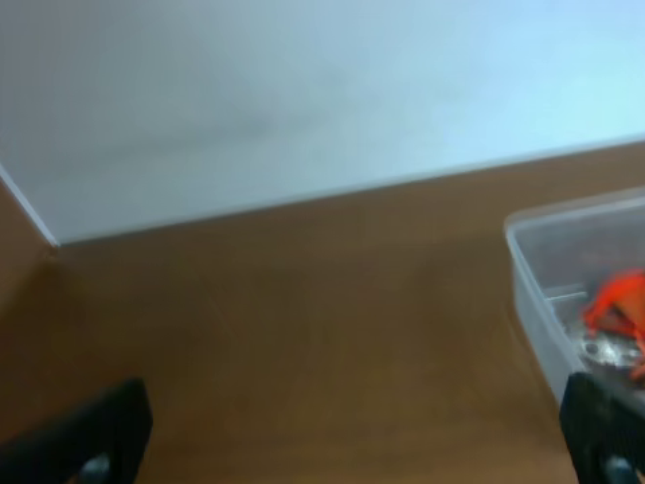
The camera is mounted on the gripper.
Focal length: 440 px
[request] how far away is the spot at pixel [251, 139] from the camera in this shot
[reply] 0.632 metres
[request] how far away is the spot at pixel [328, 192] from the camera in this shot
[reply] 0.658 metres
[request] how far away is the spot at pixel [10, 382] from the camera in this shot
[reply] 0.510 metres
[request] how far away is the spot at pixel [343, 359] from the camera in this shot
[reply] 0.411 metres
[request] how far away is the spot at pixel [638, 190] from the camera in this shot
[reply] 0.484 metres
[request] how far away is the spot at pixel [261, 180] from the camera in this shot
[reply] 0.672 metres
